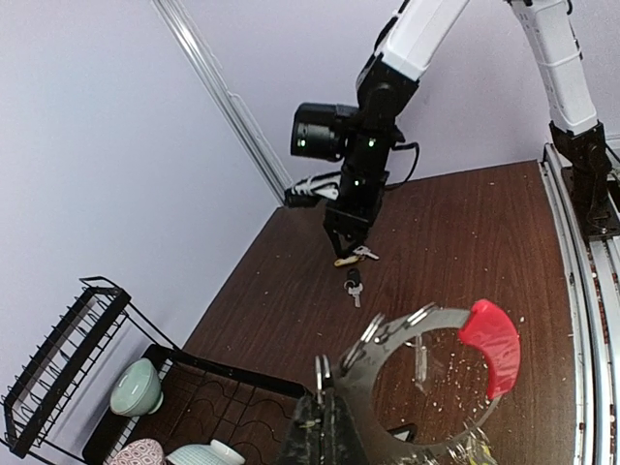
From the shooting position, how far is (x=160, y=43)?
0.65m

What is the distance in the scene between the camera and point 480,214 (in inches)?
20.97

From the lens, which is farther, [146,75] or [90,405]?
[146,75]

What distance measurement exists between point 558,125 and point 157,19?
3.000ft

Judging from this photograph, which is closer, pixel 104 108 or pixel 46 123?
pixel 46 123

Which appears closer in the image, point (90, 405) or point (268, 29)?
point (90, 405)

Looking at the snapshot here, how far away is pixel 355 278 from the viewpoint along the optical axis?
56.3 cm

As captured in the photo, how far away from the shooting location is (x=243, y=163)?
87.3cm

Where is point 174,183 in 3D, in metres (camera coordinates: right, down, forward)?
(-0.330, -0.134, 0.687)

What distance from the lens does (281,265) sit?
27.68 inches

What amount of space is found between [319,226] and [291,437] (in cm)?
69.6

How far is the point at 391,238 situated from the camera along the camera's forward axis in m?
0.60

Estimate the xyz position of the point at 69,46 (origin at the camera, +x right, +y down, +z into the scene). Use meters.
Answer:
(-0.528, -0.411, 0.460)

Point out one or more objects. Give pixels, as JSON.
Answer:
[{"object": "keyring", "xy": [407, 318]}]

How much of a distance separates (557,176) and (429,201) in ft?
0.88

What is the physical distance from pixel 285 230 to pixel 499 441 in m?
0.67

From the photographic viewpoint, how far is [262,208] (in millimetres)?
911

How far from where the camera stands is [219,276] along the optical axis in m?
0.76
